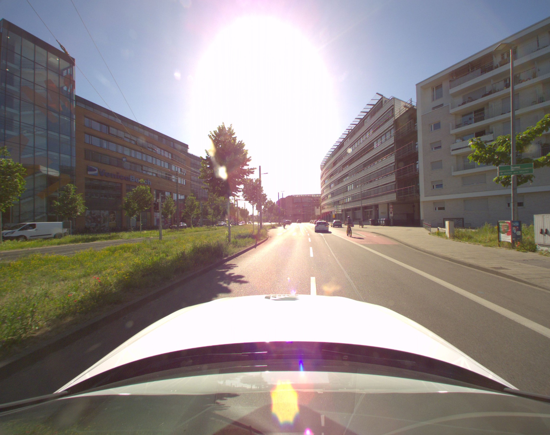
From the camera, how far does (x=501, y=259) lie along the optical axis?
6.87m

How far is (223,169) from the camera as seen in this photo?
33.7ft

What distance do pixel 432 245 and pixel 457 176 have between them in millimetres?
23903

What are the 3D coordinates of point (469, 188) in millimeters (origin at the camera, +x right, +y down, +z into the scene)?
(24358, -3455, 26312)

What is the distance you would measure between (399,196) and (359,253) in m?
31.0

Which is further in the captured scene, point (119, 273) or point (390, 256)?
point (390, 256)

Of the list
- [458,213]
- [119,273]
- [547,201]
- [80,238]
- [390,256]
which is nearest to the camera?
[119,273]

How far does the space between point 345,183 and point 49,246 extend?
5761cm

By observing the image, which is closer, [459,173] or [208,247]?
[208,247]

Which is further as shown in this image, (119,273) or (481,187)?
(481,187)

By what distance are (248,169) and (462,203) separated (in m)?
30.4

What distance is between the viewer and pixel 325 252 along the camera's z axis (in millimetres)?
9326

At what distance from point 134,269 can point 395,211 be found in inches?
1802

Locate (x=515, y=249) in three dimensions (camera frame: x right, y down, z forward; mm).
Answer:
(9420, 1322, 8198)

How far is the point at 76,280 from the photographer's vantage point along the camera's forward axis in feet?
17.0

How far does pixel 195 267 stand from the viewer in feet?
19.2

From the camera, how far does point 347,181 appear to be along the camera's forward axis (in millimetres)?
57261

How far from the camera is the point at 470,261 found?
6.84 metres

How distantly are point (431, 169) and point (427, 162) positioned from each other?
129 cm

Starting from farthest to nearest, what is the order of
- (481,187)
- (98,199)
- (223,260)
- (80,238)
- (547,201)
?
(98,199) > (481,187) > (547,201) > (80,238) > (223,260)

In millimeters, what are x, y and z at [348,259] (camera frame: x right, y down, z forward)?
(2628, 1601, 7745)

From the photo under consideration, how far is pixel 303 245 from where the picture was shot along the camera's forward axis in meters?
12.0

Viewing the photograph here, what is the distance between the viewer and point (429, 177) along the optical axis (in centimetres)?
2994
